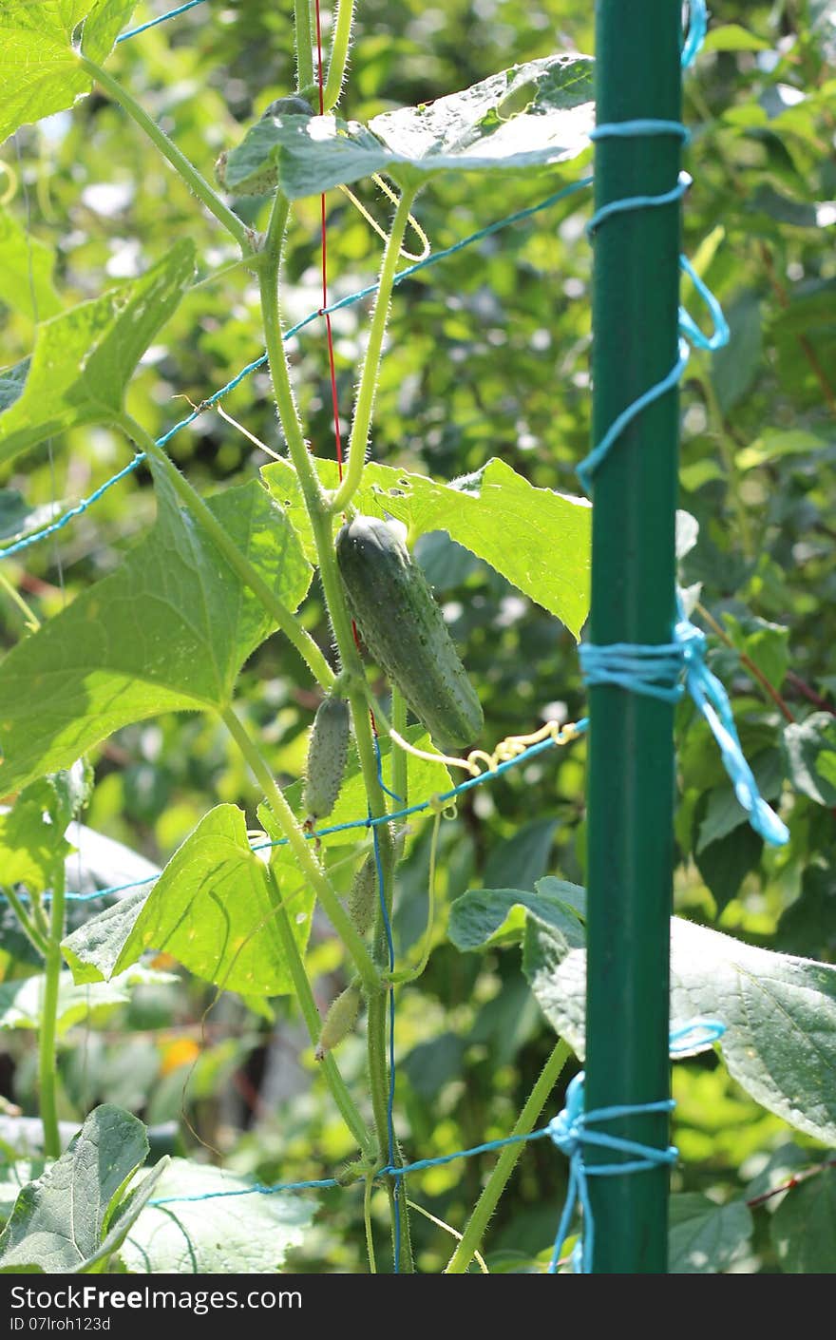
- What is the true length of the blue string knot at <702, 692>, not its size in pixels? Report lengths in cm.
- 8.3 cm
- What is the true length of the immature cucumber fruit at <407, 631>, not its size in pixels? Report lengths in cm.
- 9.4 cm
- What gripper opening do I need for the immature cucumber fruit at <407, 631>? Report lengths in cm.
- 3.0 cm
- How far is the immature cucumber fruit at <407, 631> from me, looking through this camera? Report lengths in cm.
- 83.1 cm
